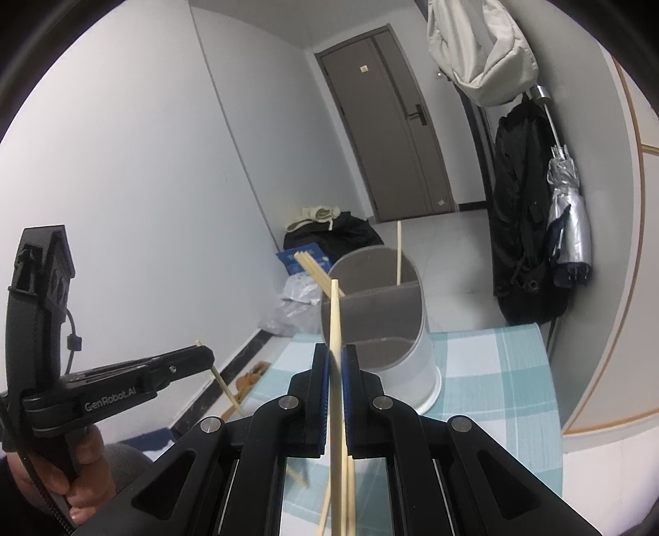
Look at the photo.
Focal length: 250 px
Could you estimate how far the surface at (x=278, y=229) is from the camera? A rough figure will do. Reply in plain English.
I'd estimate 1.5 m.
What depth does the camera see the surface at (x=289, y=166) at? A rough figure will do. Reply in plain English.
Approximately 1.6 m.
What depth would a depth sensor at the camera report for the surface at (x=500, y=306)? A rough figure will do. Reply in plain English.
Maybe 0.5 m.
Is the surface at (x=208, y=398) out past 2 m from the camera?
no
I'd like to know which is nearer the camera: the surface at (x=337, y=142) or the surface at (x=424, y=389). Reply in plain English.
That would be the surface at (x=424, y=389).
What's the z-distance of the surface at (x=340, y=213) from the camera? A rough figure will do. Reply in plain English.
1.4 m from the camera.
